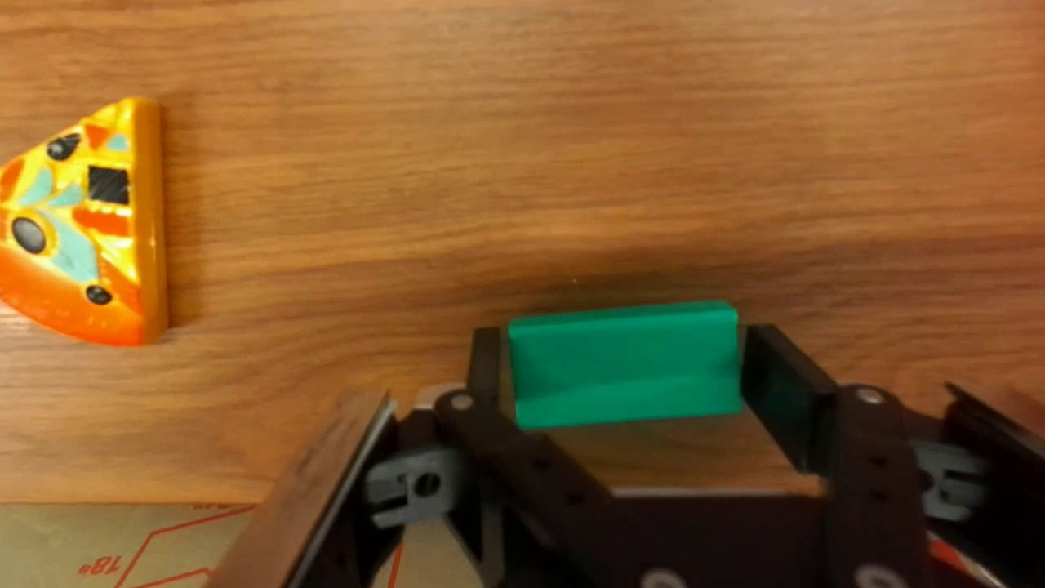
Let me know the length of the green block.
About 5.9 centimeters.
How far should the jaws open to grab the green block?
About 3.0 centimeters.
Could you work out the distance between the orange pizza-slice toy at (82, 186) and the green block at (622, 364)?
About 15.2 centimeters.
